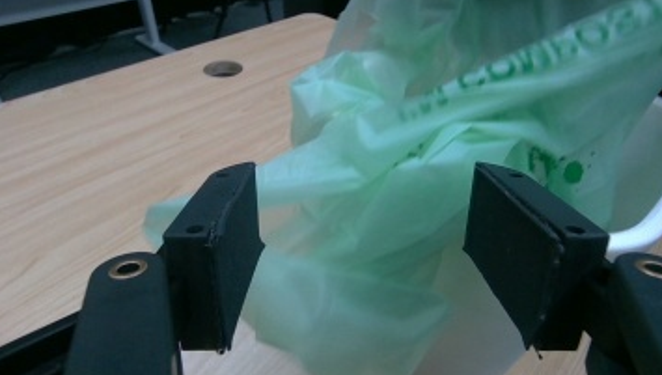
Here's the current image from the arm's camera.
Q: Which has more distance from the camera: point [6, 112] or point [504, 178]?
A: Point [6, 112]
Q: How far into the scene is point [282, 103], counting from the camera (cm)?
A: Roughly 46.1 centimeters
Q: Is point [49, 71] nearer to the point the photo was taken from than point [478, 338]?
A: No
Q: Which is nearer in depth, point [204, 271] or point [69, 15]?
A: Point [204, 271]
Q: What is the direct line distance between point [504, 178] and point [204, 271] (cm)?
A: Roughly 6.8 centimeters
